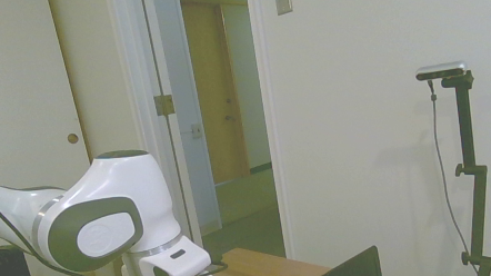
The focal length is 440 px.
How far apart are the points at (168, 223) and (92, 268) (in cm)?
11.6
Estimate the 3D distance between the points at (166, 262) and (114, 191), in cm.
11.4
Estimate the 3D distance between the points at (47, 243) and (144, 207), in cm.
11.9
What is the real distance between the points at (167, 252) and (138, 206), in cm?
8.0
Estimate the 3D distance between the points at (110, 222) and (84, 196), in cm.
4.3
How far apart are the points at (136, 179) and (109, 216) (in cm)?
6.4
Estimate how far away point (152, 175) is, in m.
0.581
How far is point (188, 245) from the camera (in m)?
0.622
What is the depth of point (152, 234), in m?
0.590
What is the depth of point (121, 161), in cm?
55.6
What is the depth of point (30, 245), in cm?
54.0
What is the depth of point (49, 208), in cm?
52.2
